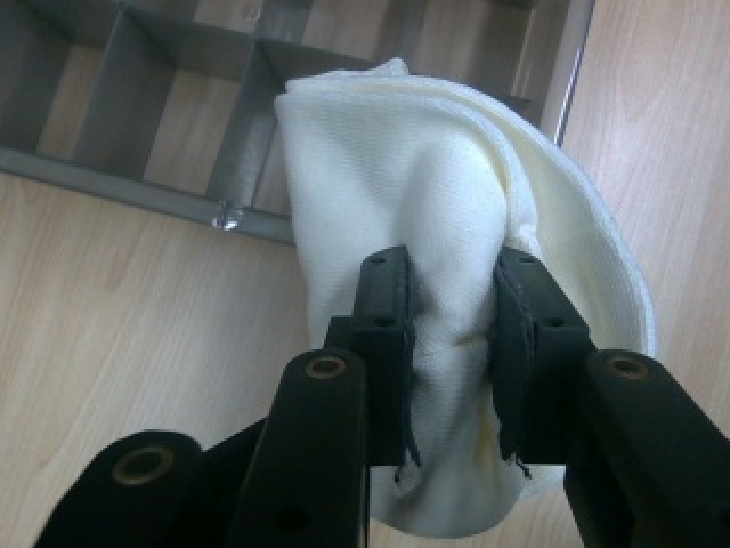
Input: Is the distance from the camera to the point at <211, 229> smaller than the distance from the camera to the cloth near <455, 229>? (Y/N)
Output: N
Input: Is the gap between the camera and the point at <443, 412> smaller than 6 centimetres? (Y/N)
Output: N
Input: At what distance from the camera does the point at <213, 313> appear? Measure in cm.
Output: Roughly 25.0 centimetres
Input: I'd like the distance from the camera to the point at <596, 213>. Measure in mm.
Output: Roughly 102 millimetres
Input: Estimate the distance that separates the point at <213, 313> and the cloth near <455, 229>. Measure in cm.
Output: Roughly 18.1 centimetres
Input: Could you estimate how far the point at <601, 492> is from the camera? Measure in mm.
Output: Roughly 65 millimetres
